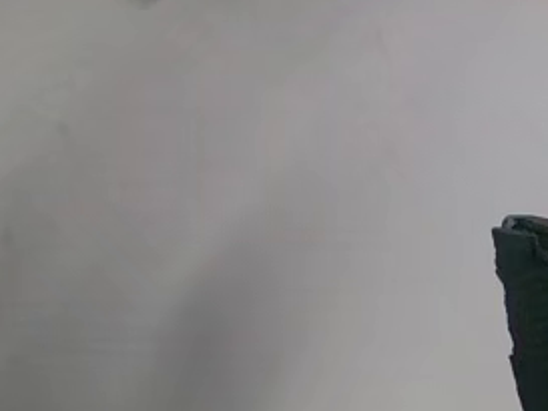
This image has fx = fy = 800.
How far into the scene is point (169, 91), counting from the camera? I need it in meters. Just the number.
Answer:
0.225
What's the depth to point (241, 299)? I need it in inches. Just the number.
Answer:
7.8
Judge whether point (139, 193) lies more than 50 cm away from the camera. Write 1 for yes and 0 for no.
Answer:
0
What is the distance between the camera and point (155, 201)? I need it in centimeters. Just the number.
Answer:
20.3
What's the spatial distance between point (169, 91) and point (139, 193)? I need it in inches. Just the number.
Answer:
1.5
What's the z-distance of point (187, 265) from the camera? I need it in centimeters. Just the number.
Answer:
19.7
